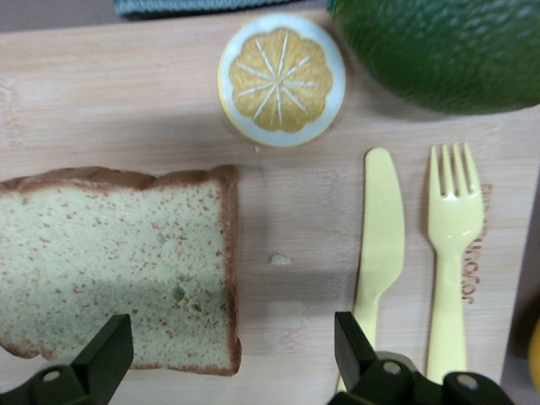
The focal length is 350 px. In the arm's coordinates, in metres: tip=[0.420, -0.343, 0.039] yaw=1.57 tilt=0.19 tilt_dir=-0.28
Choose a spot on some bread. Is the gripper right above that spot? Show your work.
Bread: at (75, 248)
Going straight down, the gripper lands at: (236, 300)
Error right in the picture ≈ -0.081 m
Error up in the picture ≈ 0.028 m
Picture right, in the arm's axes = (cos(yaw), sin(yaw)) = (cos(1.57), sin(1.57)) = (0.001, 1.000)
Picture up, in the arm's axes = (-sin(yaw), cos(yaw)) = (-1.000, 0.001)
Move = error right × picture right + error up × picture up = -0.081 × (0.001, 1.000) + 0.028 × (-1.000, 0.001) = (-0.028, -0.081) m
New position = tip + move = (0.420, -0.343) + (-0.028, -0.081) = (0.392, -0.424) m
Distance to move = √((-0.028)² + (-0.081)²) = 0.086 m
Lined up (within 0.02 m)? 0.086 ≥ 0.02, so no
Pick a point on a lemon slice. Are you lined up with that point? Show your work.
Lemon slice: at (282, 74)
Going straight down, the gripper lands at: (236, 300)
Error right in the picture ≈ 0.022 m
Error up in the picture ≈ 0.110 m
Picture right, in the arm's axes = (cos(yaw), sin(yaw)) = (cos(1.57), sin(1.57)) = (0.001, 1.000)
Picture up, in the arm's axes = (-sin(yaw), cos(yaw)) = (-1.000, 0.001)
Move = error right × picture right + error up × picture up = 0.022 × (0.001, 1.000) + 0.110 × (-1.000, 0.001) = (-0.110, 0.022) m
New position = tip + move = (0.420, -0.343) + (-0.110, 0.022) = (0.310, -0.321) m
Distance to move = √((-0.110)² + 0.022²) = 0.112 m
Lined up (within 0.02 m)? 0.112 ≥ 0.02, so no
